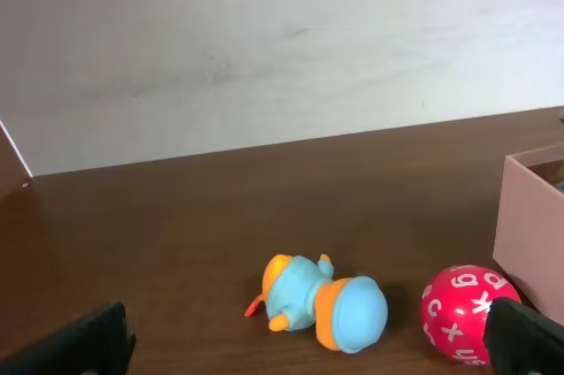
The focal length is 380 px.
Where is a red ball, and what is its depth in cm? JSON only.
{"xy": [460, 293], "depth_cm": 23.7}
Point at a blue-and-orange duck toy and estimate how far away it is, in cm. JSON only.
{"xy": [342, 305], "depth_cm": 25.3}
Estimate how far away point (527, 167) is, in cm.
27.6
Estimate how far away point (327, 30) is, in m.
0.544
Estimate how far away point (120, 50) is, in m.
0.563
